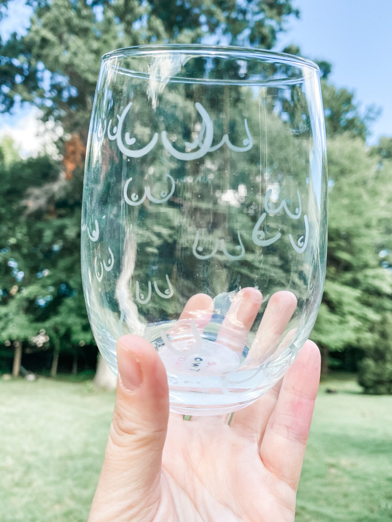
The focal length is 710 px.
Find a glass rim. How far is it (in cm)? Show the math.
Pixel: (212, 52)
Edges: (105, 52), (317, 65)
Size in pixels = sqrt((317 - 105)**2 + (65 - 52)**2) = 212 px
True size ~ 7.1 cm
Depth = focal length * true size / size in pixels = 710 * 7.1 / 212 = 23.8 cm
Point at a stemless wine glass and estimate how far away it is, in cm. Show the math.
Pixel: (207, 214)
Edges: (201, 47), (212, 413)
Size in pixels = sqrt((212 - 201)**2 + (413 - 47)**2) = 366 px
True size ~ 12.3 cm
Depth = focal length * true size / size in pixels = 710 * 12.3 / 366 = 23.9 cm
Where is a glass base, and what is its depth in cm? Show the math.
Pixel: (208, 408)
Edges: (170, 409), (256, 399)
Size in pixels = sqrt((256 - 170)**2 + (409 - 399)**2) = 87 px
True size ~ 3.2 cm
Depth = focal length * true size / size in pixels = 710 * 3.2 / 87 = 26.1 cm
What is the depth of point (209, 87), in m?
0.23
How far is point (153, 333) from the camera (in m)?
0.25
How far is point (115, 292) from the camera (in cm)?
24.4
